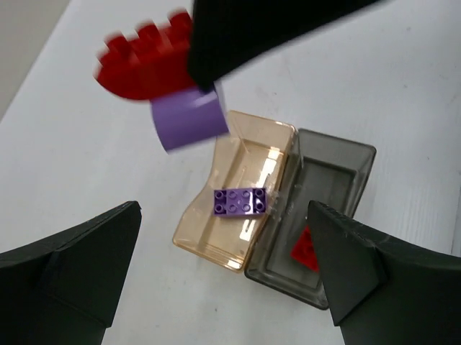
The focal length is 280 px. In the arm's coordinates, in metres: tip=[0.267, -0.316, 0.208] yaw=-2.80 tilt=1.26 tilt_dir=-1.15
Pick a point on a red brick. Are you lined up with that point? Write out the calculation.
Red brick: pixel (305, 250)
Going straight down, the gripper lands at: (261, 242)
Offset right in the image ~ 0.041 m
Offset up in the image ~ -0.007 m
Image right, in the arm's axes = (cos(yaw), sin(yaw)) = (cos(-2.80), sin(-2.80)) = (-0.942, -0.335)
Image up, in the arm's axes = (-sin(yaw), cos(yaw)) = (0.335, -0.942)
Move = offset right * image right + offset up * image up = 0.041 * (-0.942, -0.335) + (-0.007) * (0.335, -0.942) = (-0.041, -0.007) m
Goal = tip + move = (0.267, -0.316) + (-0.041, -0.007) = (0.226, -0.323) m
Length of the move = sqrt((-0.041)**2 + (-0.007)**2) = 0.042 m
Lined up (within 0.02 m)? 0.042 >= 0.02, so no
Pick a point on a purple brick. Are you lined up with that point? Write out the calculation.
Purple brick: pixel (240, 202)
Going straight down, the gripper lands at: (261, 242)
Offset right in the image ~ -0.026 m
Offset up in the image ~ 0.050 m
Image right, in the arm's axes = (cos(yaw), sin(yaw)) = (cos(-2.80), sin(-2.80)) = (-0.942, -0.335)
Image up, in the arm's axes = (-sin(yaw), cos(yaw)) = (0.335, -0.942)
Move = offset right * image right + offset up * image up = -0.026 * (-0.942, -0.335) + 0.050 * (0.335, -0.942) = (0.041, -0.038) m
Goal = tip + move = (0.267, -0.316) + (0.041, -0.038) = (0.308, -0.354) m
Length of the move = sqrt(0.041**2 + (-0.038)**2) = 0.056 m
Lined up (within 0.02 m)? 0.056 >= 0.02, so no
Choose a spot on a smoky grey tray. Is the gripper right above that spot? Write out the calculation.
Smoky grey tray: pixel (346, 162)
Going straight down, the gripper lands at: (261, 242)
Offset right in the image ~ 0.095 m
Offset up in the image ~ 0.089 m
Image right, in the arm's axes = (cos(yaw), sin(yaw)) = (cos(-2.80), sin(-2.80)) = (-0.942, -0.335)
Image up, in the arm's axes = (-sin(yaw), cos(yaw)) = (0.335, -0.942)
Move = offset right * image right + offset up * image up = 0.095 * (-0.942, -0.335) + 0.089 * (0.335, -0.942) = (-0.060, -0.116) m
Goal = tip + move = (0.267, -0.316) + (-0.060, -0.116) = (0.207, -0.432) m
Length of the move = sqrt((-0.060)**2 + (-0.116)**2) = 0.131 m
Lined up (within 0.02 m)? 0.131 >= 0.02, so no
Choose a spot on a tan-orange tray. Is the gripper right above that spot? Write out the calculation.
Tan-orange tray: pixel (209, 233)
Going straight down, the gripper lands at: (261, 242)
Offset right in the image ~ -0.071 m
Offset up in the image ~ 0.020 m
Image right, in the arm's axes = (cos(yaw), sin(yaw)) = (cos(-2.80), sin(-2.80)) = (-0.942, -0.335)
Image up, in the arm's axes = (-sin(yaw), cos(yaw)) = (0.335, -0.942)
Move = offset right * image right + offset up * image up = -0.071 * (-0.942, -0.335) + 0.020 * (0.335, -0.942) = (0.074, 0.005) m
Goal = tip + move = (0.267, -0.316) + (0.074, 0.005) = (0.341, -0.311) m
Length of the move = sqrt(0.074**2 + 0.005**2) = 0.074 m
Lined up (within 0.02 m)? 0.074 >= 0.02, so no
